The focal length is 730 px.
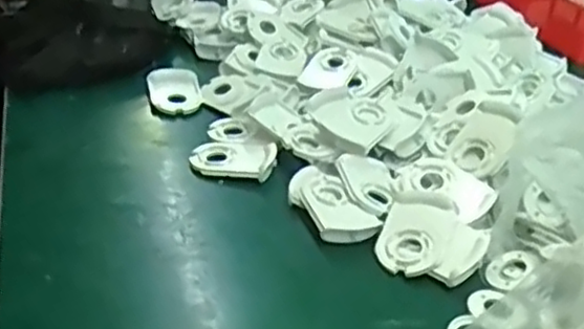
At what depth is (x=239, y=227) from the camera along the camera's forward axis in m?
0.651

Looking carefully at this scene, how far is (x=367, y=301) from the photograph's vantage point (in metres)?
0.588

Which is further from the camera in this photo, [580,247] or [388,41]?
[388,41]

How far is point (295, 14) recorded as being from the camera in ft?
3.312

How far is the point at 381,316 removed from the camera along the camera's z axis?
571mm

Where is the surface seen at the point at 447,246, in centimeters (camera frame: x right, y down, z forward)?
(12.9, 6.9, 61.9)

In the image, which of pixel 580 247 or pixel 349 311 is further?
pixel 349 311

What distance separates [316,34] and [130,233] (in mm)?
447

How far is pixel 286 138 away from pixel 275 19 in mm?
300

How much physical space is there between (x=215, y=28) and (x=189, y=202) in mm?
392

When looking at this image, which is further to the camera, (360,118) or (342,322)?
(360,118)

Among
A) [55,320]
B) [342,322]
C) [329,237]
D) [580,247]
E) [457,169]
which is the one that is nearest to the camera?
[580,247]

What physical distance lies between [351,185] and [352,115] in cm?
10.4

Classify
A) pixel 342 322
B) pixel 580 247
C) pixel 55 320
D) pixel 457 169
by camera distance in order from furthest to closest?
pixel 457 169 > pixel 342 322 > pixel 55 320 > pixel 580 247

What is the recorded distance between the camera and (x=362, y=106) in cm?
77.7

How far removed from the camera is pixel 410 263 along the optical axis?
61.8 cm

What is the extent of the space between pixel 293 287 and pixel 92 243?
0.554ft

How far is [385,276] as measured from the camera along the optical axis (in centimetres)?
61.5

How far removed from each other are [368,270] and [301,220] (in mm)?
83

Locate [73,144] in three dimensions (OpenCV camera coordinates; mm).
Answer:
(-223, -21, 732)

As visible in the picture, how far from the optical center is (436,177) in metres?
0.695

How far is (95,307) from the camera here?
519mm

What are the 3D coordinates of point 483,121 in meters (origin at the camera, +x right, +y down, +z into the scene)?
(0.187, -0.042, 0.730)
